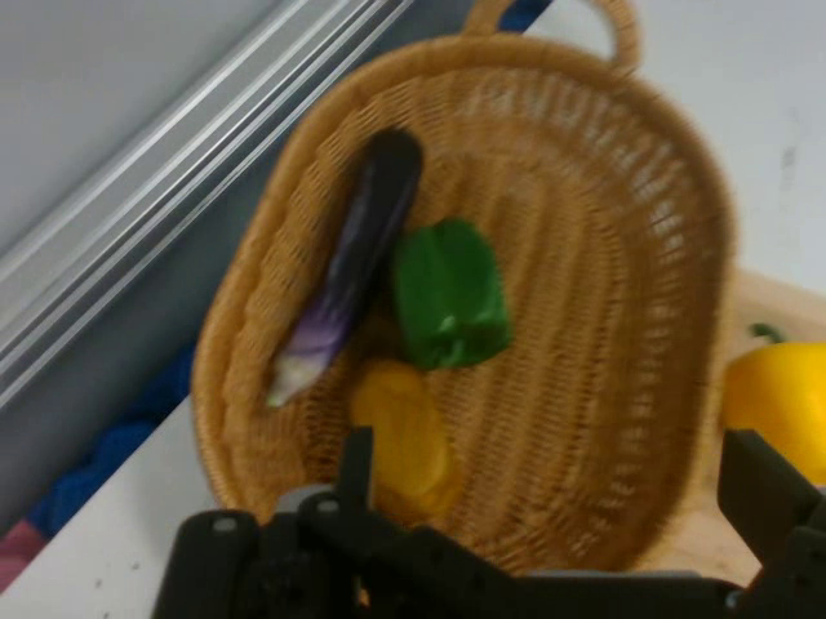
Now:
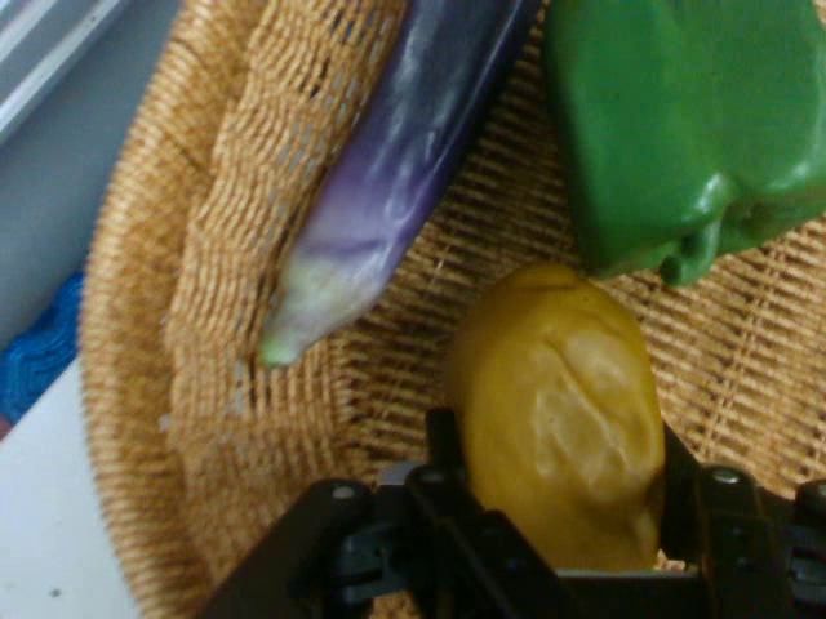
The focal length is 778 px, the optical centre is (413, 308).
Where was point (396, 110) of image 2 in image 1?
[329, 291]
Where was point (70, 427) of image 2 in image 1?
[157, 462]
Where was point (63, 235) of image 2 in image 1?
[110, 400]
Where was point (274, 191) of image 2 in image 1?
[270, 331]
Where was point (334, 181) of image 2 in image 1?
[299, 324]
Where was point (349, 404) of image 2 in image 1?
[308, 437]
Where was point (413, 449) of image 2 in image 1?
[340, 457]
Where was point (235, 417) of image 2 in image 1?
[251, 439]
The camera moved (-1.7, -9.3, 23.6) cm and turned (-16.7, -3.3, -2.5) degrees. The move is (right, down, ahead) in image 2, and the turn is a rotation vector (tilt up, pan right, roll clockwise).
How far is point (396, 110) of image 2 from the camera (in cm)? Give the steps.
Match in image 1: (329, 291)
Lens distortion: small
Without the rotation = (329, 291) rotated by (16.7, 3.3, 2.5) degrees = (377, 54)
Disparity in y = 54 − 110 = -56 px
Pixels from centre = 54 − 308 = -254 px
Depth = (focal length × move down − pixels from centre × move ahead) / disparity = (778 × (-9.3) − (-254) × 23.6) / (-56) = (-7235.4 − (-5994.4)) / (-56) = -1241 / (-56) = 22.2 cm
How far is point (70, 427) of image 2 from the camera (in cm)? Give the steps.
Match in image 1: (157, 462)
Lens distortion: small
Without the rotation = (157, 462) rotated by (16.7, 3.3, 2.5) degrees = (208, 222)
Disparity in y = 222 − 427 = -205 px
Pixels from centre = 222 − 308 = -86 px
Depth = (focal length × move down − pixels from centre × move ahead) / disparity = (778 × (-9.3) − (-86) × 23.6) / (-205) = (-7235.4 − (-2029.6)) / (-205) = -5205.8 / (-205) = 25.4 cm
